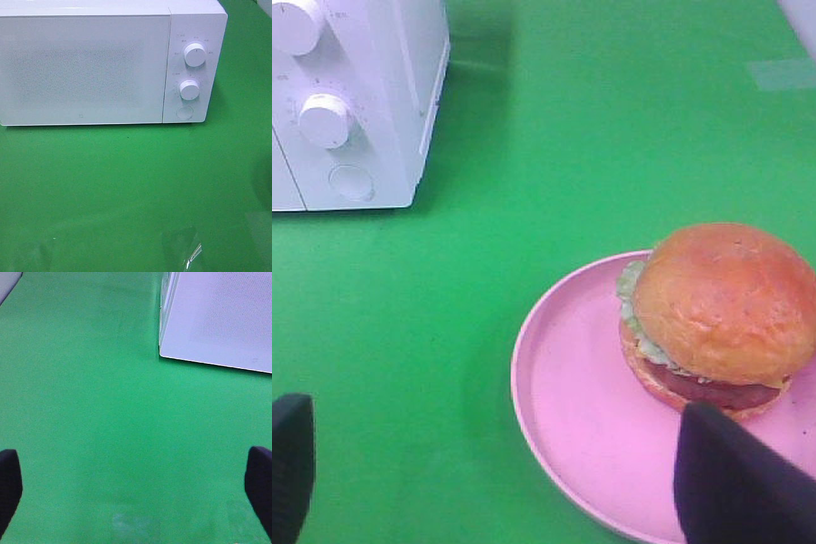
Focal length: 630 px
1. what sideways move puts the gripper in line with the burger at column 721, row 316 (centimeters)? Just the number. Use signs: + is right.
+11.5
2. would 40 cm of forward travel leave the gripper short of the burger at column 721, row 316
Nope.
3. Is the pink plate at column 583, row 416 further left than the gripper is?
Nope.
4. Tool tip moves 10 cm along its heading. Still short of the pink plate at column 583, row 416 afterwards?
Yep.
